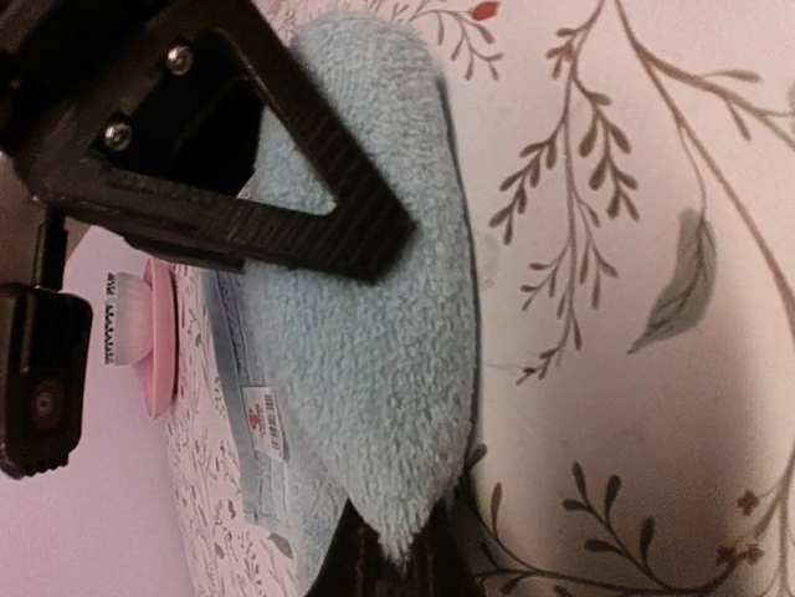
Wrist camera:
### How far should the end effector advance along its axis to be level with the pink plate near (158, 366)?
25.0 cm

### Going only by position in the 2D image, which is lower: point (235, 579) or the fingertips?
point (235, 579)

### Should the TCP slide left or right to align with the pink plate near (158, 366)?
left

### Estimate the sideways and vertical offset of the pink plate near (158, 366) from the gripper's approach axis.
left by 24.2 cm, down by 14.5 cm

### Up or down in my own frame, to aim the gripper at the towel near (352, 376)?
up

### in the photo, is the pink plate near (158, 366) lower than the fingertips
nope

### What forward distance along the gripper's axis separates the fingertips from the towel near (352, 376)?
0.7 cm

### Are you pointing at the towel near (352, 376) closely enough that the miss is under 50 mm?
yep

